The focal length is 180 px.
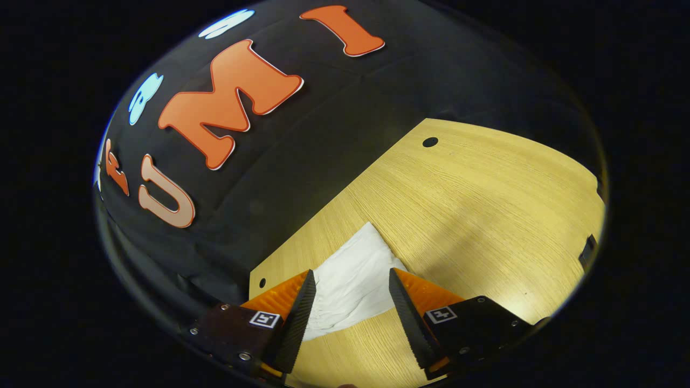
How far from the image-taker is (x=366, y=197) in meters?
0.49

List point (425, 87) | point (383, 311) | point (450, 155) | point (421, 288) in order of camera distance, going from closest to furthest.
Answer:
point (421, 288)
point (383, 311)
point (450, 155)
point (425, 87)

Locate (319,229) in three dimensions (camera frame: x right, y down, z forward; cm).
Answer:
(-8.4, 11.1, 53.0)

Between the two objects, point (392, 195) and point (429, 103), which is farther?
point (429, 103)

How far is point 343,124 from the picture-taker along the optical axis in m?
0.44

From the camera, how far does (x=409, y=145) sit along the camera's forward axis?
0.52 m

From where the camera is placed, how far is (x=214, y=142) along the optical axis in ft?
1.05

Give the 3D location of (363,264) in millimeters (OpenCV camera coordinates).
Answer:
(33, 149, 316)

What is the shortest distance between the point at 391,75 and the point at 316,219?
593 mm

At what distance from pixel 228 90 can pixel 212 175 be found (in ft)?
0.87

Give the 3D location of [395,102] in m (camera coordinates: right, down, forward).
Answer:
(0.155, -0.347, 0.452)

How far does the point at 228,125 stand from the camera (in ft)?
1.03

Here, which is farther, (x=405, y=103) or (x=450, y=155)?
(x=405, y=103)

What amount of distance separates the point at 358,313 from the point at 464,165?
1.403ft

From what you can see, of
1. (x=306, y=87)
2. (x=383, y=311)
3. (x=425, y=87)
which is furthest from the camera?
(x=425, y=87)

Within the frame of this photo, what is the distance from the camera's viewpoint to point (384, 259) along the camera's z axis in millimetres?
293

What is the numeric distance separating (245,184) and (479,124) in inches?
34.97

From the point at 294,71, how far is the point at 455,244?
1.785 feet

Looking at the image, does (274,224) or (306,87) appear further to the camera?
(274,224)

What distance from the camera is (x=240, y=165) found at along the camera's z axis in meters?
0.39

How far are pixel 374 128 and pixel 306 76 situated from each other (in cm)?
27.0

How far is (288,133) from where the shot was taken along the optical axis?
0.40m

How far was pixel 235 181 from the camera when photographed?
409 millimetres
